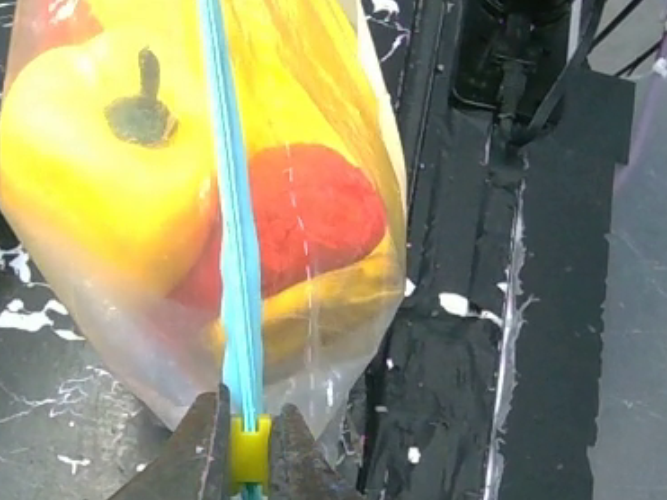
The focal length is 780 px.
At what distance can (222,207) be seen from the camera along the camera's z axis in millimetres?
150

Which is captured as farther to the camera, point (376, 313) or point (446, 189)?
point (446, 189)

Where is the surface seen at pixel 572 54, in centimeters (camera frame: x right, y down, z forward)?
(14.9, -12.1, 51.7)

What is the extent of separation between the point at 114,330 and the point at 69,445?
224 millimetres

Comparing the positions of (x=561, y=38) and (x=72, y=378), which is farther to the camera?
(x=561, y=38)

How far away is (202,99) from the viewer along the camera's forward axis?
6.77 inches

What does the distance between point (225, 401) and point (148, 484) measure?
0.046 meters

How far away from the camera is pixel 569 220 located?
1.556 feet

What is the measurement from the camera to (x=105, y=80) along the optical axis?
0.182 metres

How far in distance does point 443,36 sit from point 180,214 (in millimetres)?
386

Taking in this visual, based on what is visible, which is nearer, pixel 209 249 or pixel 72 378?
pixel 209 249

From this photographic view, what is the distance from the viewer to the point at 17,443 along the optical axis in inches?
14.74

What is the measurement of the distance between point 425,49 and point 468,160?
8.2 cm

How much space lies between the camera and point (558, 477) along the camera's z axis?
40.7 cm

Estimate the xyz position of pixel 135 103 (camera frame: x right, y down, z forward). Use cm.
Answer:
(-4.6, -3.3, 17.8)

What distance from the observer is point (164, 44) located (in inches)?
7.02

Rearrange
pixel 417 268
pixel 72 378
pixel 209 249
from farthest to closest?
pixel 417 268 → pixel 72 378 → pixel 209 249

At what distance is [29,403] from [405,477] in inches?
7.80

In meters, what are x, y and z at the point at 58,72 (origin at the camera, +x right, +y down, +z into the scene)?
(-0.067, -0.043, 0.189)

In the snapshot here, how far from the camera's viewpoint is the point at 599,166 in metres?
0.494

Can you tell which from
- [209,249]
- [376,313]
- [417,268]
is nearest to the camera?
[209,249]

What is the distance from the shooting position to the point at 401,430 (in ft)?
1.340

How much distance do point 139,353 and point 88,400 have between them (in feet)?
0.750
